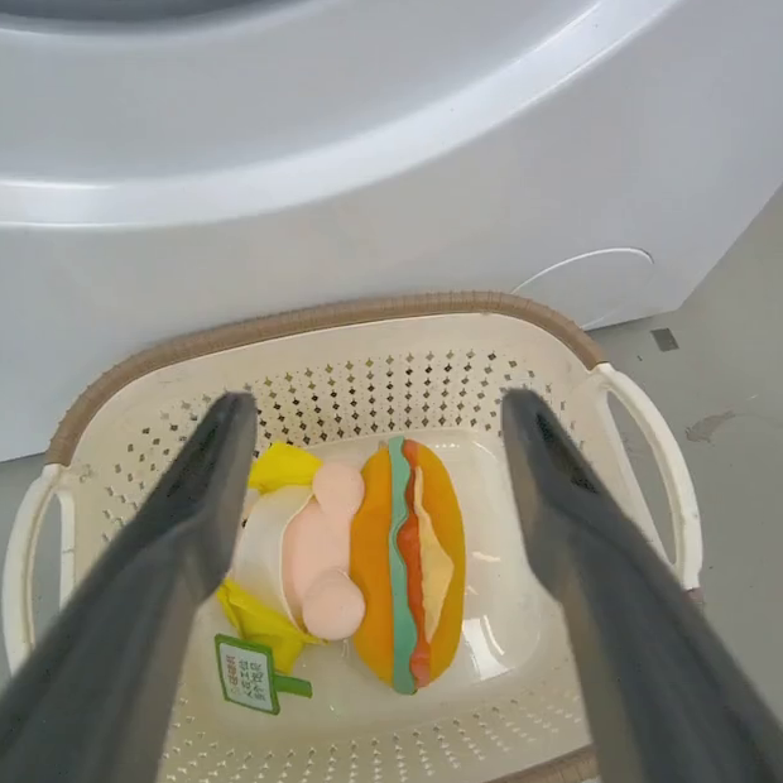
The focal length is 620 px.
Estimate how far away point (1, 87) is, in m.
0.216
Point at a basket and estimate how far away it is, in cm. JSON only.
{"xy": [255, 779], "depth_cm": 30.8}
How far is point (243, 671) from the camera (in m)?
0.353
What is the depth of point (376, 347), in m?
0.370
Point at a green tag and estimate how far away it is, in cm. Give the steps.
Position in the image: (250, 682)
Opposite edges: (219, 667), (311, 690)
Span in pixels = √((311 - 219)² + (690 - 667)²) = 95 px
Actual span ≈ 5.6 cm
Distance = focal length × actual span / span in pixels = 620 × 5.6 / 95 = 36.5 cm
